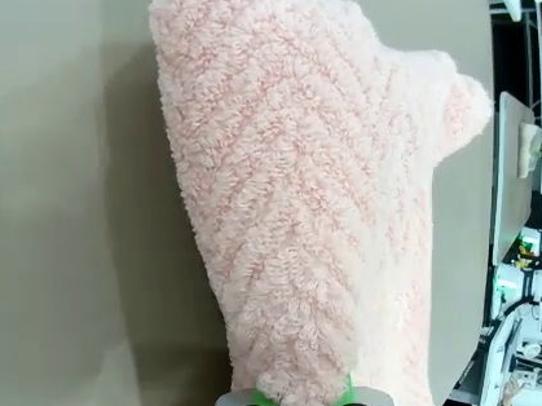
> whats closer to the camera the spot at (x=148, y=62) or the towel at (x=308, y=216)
The towel at (x=308, y=216).
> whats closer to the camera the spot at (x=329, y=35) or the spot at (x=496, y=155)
The spot at (x=329, y=35).
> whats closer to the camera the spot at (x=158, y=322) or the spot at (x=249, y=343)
The spot at (x=249, y=343).
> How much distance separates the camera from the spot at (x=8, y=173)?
120 mm.
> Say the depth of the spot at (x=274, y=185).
115 mm.
